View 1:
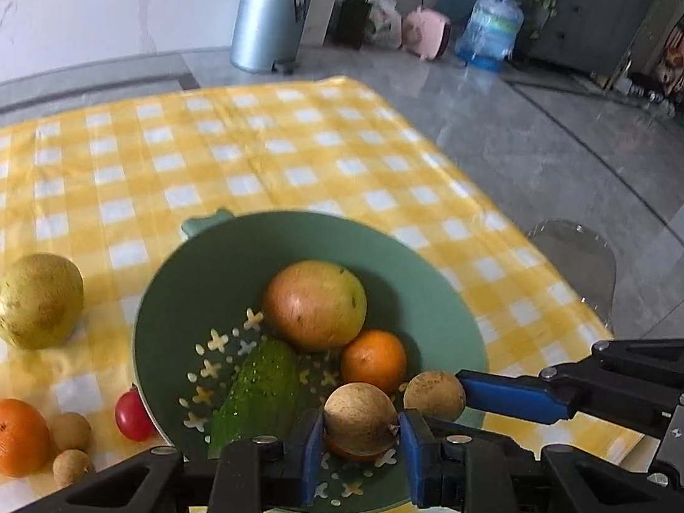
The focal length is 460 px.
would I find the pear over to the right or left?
left

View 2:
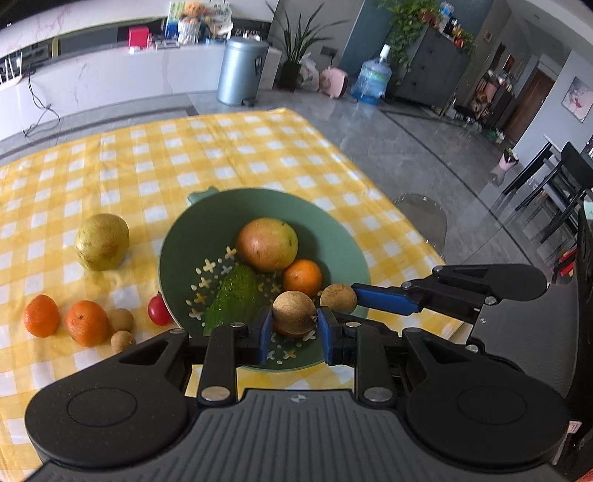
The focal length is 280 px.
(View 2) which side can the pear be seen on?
left

